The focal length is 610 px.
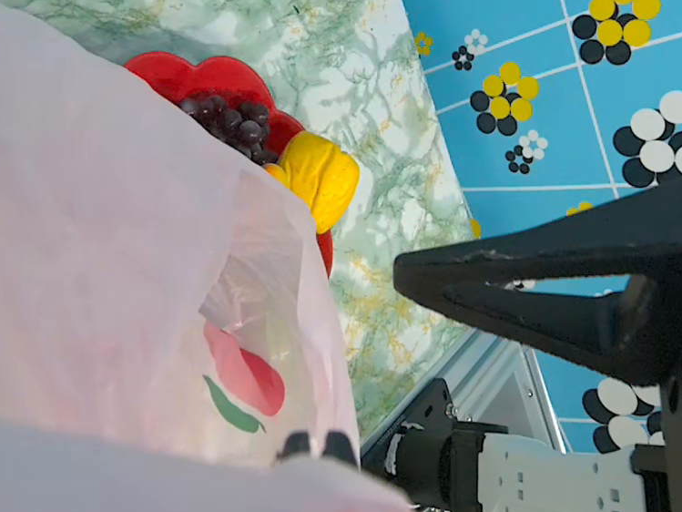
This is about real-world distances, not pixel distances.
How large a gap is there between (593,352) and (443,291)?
4.4cm

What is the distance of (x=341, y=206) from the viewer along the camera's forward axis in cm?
51.1

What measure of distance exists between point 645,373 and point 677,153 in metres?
0.64

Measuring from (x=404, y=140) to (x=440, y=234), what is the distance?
0.12 metres

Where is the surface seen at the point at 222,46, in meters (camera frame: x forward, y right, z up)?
(0.554, -0.112, 0.189)

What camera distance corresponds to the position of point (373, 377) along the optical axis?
0.68 m

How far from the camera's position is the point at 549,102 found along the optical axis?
31.04 inches

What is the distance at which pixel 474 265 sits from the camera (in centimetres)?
15.7

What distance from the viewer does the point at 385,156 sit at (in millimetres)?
731

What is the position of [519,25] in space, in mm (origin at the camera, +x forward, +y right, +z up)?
(772, 232, 282)

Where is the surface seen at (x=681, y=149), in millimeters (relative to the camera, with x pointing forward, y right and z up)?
(724, 391, 120)

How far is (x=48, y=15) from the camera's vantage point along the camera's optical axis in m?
0.43

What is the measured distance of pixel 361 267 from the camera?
0.68m

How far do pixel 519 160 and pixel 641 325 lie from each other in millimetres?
714

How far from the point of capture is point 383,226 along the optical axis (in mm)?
717

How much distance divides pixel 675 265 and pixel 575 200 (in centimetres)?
71.9

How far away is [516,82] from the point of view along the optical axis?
80.4cm

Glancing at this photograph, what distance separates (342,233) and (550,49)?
1.172 ft
